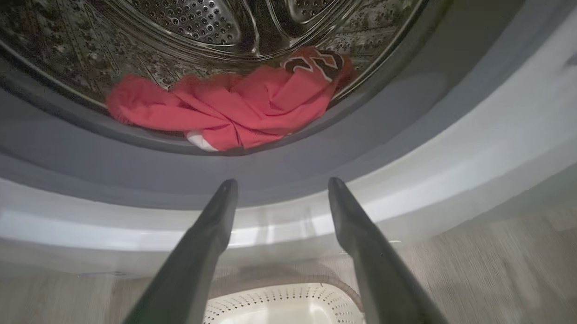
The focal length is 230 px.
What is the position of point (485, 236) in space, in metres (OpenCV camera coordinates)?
(0.517, 0.195, 0.572)

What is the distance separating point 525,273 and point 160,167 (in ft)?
2.721

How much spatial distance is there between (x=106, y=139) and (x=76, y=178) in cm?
4.8

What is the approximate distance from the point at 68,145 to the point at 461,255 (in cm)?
75.4

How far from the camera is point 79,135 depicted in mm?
208

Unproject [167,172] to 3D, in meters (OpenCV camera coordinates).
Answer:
(-0.117, 0.010, 0.223)

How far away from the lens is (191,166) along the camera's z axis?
22.8cm

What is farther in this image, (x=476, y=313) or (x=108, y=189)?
(x=476, y=313)

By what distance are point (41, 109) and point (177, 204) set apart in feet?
0.483

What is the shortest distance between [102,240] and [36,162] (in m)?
0.109

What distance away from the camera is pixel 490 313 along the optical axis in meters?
0.474

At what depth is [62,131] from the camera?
201 mm

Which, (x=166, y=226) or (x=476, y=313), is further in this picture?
(x=476, y=313)

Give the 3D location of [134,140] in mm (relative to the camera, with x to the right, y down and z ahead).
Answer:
(-156, -22, 231)

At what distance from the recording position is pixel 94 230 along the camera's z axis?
0.768 feet

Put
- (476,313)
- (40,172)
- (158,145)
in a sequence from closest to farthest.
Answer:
(40,172) < (158,145) < (476,313)

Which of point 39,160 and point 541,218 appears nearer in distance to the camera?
point 39,160

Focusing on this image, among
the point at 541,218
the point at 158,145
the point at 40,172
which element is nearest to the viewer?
the point at 40,172

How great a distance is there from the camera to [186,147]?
24.0 centimetres

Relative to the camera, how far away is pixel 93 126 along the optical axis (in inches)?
8.69

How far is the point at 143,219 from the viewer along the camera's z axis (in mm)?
242

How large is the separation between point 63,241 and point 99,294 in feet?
1.123

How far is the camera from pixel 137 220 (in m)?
0.242
